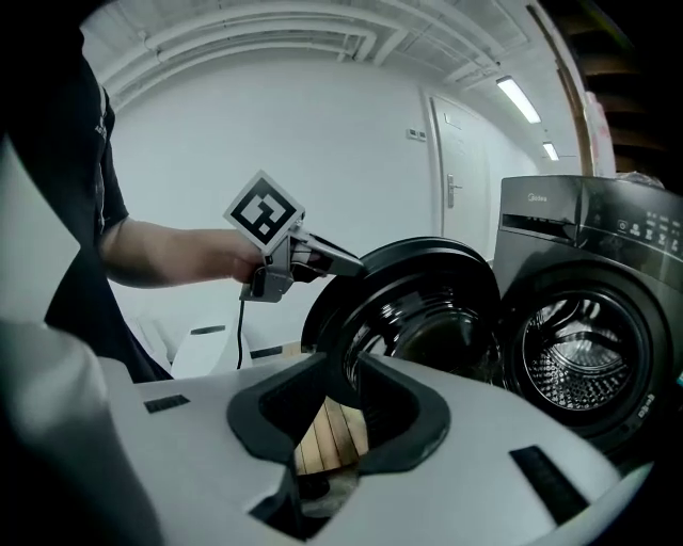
1. i need the depth for pixel 298,239
Options: 0.18 metres | 0.09 metres | 0.04 metres
0.18 metres
2. Can you tell how far pixel 388,218 is from the camera?
Options: 0.60 metres | 0.28 metres | 1.28 metres | 0.13 metres
1.28 metres
3. Which of pixel 239,201 and pixel 480,186 is the camera farther from?
Options: pixel 239,201 | pixel 480,186
pixel 480,186
4. Compute the depth of pixel 356,221 in camera coordinates.
Options: 0.83 metres | 1.22 metres
1.22 metres
5. From the camera, how far is pixel 410,220?
Options: 1.34 metres | 0.88 metres
1.34 metres
6. Estimate how far from the lens pixel 204,204 is.
Options: 0.83 metres | 0.38 metres
0.83 metres
